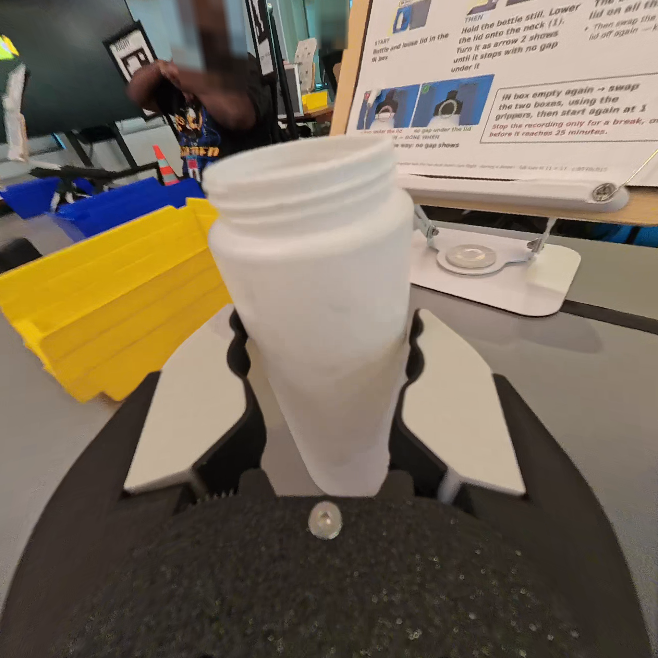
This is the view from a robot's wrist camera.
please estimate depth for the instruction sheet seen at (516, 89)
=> 8.7 in
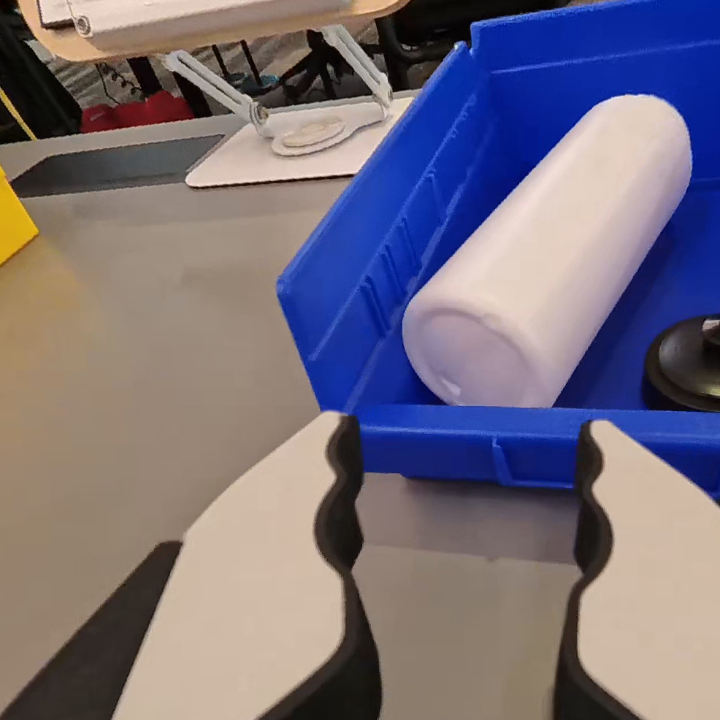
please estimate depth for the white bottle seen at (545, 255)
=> 9.5 in
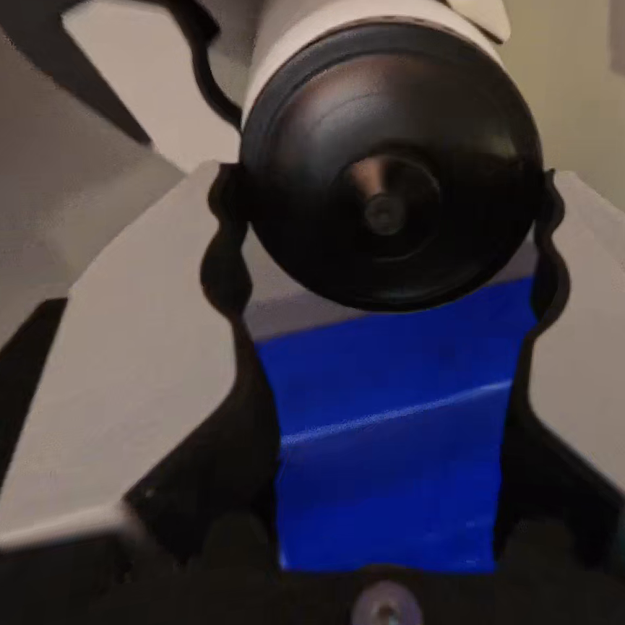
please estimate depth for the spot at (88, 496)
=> 2.8 in
